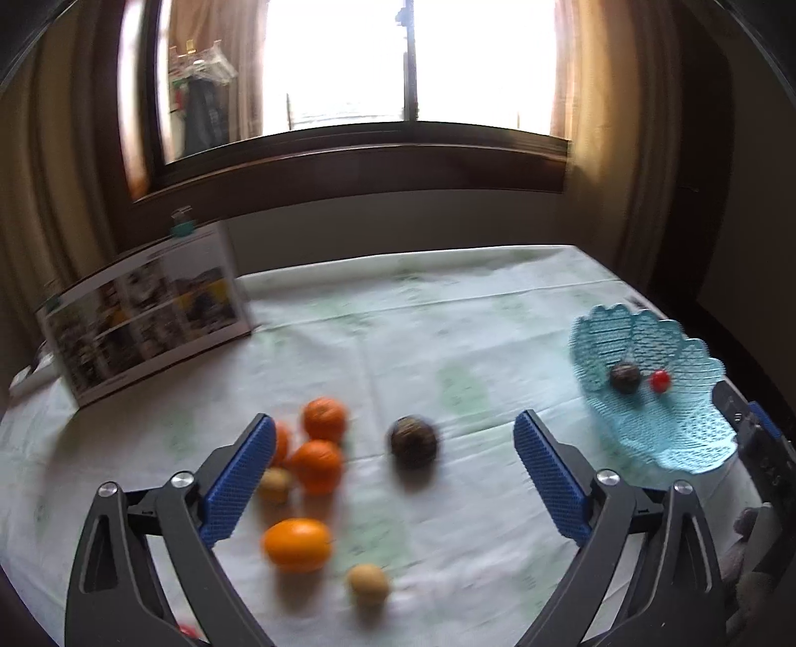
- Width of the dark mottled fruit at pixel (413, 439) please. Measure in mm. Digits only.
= 35
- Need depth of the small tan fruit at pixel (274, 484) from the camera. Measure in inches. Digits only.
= 7
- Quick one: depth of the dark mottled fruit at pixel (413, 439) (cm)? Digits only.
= 21
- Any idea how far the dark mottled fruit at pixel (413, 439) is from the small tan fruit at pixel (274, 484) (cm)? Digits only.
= 10
